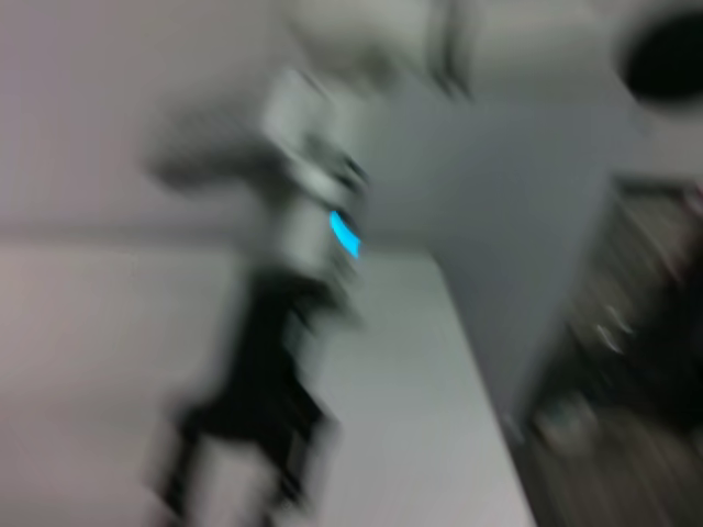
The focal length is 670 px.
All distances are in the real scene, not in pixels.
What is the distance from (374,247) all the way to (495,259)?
178 mm

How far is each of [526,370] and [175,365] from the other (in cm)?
56.7

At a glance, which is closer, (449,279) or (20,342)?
(20,342)

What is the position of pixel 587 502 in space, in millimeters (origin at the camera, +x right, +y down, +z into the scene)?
(512, 498, 1429)

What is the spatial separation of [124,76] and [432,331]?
0.378 m

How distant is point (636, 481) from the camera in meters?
1.486

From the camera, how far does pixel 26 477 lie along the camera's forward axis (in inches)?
17.77

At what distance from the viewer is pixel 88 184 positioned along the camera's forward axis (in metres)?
0.700

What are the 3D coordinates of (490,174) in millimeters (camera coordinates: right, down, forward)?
(163, -103, 747)

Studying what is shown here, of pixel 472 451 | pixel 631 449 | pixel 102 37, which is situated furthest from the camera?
pixel 631 449

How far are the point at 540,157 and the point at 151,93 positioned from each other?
0.416 m

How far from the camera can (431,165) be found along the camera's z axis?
73.0 centimetres

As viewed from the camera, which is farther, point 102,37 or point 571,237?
point 571,237

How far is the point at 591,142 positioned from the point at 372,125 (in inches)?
9.66

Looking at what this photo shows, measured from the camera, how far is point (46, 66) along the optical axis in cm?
62.6

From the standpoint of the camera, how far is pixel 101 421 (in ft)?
1.631

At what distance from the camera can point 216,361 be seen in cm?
56.0

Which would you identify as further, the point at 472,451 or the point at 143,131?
the point at 143,131

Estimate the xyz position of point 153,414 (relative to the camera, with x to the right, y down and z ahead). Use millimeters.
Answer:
(-143, 111, 506)

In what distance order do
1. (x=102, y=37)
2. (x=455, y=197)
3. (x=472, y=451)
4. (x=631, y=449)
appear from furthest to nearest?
(x=631, y=449), (x=455, y=197), (x=102, y=37), (x=472, y=451)

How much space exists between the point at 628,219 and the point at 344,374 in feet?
6.243

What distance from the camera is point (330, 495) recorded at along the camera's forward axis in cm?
46.5

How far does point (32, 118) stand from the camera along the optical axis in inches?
25.68
